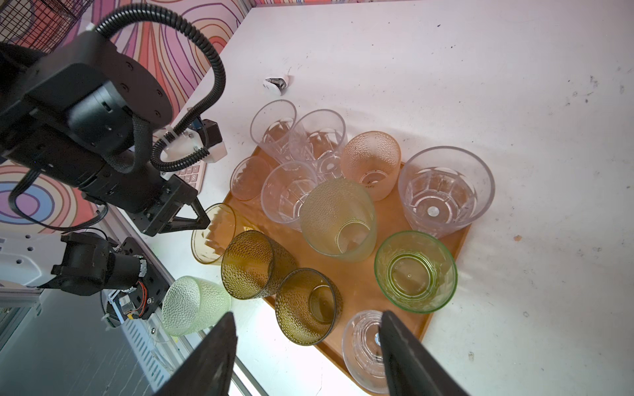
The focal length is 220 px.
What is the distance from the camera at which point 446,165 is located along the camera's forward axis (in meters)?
0.250

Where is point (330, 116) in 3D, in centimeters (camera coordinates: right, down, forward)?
(3.9, -10.8, 31.8)

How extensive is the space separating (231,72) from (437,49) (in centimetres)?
50.5

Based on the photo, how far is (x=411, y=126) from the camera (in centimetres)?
35.9

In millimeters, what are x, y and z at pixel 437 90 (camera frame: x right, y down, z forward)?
(220, -163, 364)

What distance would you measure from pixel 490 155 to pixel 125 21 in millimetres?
411

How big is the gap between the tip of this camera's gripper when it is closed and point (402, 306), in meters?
0.160

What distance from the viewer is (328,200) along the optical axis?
10.18 inches

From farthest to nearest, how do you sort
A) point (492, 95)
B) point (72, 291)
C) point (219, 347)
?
point (72, 291) > point (492, 95) > point (219, 347)

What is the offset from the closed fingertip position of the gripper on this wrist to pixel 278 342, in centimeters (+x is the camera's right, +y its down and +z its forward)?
(-3.4, 14.6, 22.5)

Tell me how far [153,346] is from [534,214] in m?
0.599

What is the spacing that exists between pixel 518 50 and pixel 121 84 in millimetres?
510

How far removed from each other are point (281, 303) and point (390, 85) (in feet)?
1.261

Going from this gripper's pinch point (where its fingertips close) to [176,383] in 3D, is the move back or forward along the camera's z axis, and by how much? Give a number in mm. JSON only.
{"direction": "back", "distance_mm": 34}

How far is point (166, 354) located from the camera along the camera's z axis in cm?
37.8

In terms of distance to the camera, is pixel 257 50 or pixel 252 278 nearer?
pixel 252 278

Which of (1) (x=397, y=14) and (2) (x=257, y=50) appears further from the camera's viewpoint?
(2) (x=257, y=50)

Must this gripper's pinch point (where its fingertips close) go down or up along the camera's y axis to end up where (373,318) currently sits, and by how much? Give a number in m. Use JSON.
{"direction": "down", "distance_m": 0.082}

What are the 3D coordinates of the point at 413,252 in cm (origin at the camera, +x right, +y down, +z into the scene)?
(13.7, 6.5, 27.5)

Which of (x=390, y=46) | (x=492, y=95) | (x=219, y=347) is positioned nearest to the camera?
(x=219, y=347)

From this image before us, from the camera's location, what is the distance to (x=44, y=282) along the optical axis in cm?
32.4

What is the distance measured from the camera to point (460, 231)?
0.911ft

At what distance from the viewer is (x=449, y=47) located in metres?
0.384

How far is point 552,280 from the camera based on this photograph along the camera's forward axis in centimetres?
23.5

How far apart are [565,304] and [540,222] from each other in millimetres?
80

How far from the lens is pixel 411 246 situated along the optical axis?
0.258m

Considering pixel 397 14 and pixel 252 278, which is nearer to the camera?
pixel 252 278
